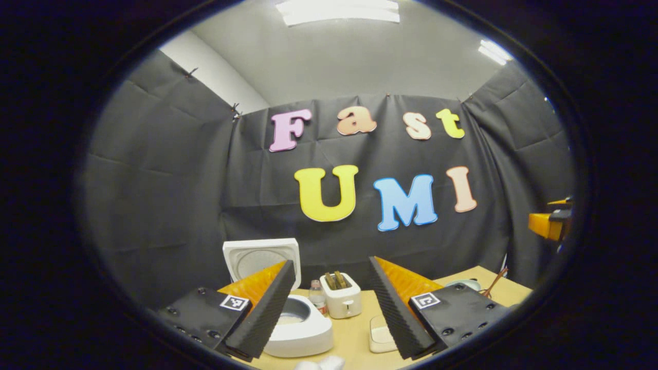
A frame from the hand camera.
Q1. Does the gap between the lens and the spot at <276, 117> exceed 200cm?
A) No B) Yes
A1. A)

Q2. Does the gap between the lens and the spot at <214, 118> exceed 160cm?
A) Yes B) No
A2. B)

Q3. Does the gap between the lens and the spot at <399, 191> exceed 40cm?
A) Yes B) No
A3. A)

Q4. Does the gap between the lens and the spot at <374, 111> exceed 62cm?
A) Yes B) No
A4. A)

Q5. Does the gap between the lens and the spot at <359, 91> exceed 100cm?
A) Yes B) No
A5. A)

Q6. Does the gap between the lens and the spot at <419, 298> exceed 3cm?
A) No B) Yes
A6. B)

